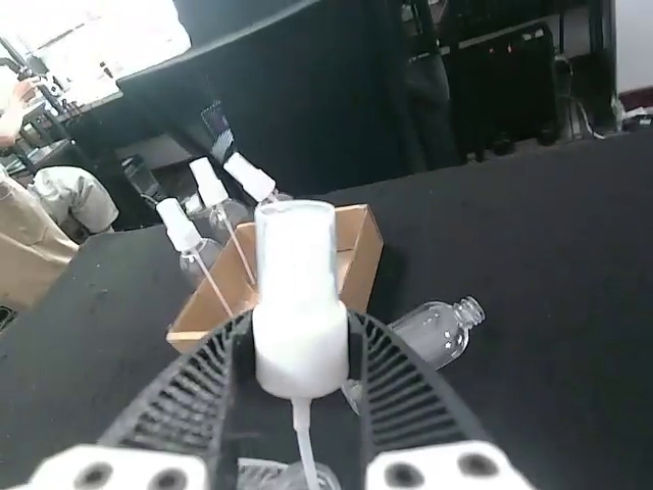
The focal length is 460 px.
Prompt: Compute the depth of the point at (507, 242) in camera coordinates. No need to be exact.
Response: approx. 0.37 meters

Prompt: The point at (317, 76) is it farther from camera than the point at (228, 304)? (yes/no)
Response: yes

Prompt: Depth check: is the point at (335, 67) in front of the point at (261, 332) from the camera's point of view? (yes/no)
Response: no

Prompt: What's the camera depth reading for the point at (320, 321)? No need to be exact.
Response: approx. 0.12 meters

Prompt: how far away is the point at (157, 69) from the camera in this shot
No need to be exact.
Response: approx. 0.71 meters

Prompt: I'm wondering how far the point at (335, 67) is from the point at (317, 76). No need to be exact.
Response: approx. 0.03 meters

